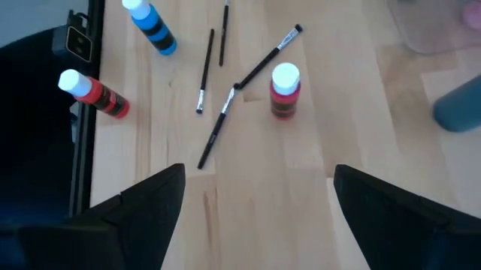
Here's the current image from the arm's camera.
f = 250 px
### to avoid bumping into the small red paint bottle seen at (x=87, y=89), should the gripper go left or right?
right

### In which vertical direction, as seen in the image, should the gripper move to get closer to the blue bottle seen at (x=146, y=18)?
up

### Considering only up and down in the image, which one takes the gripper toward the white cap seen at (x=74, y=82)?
up

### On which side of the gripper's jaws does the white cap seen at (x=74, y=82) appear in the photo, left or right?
left

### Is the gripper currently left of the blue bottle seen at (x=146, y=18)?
No

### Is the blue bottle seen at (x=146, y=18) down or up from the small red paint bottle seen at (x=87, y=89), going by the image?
up

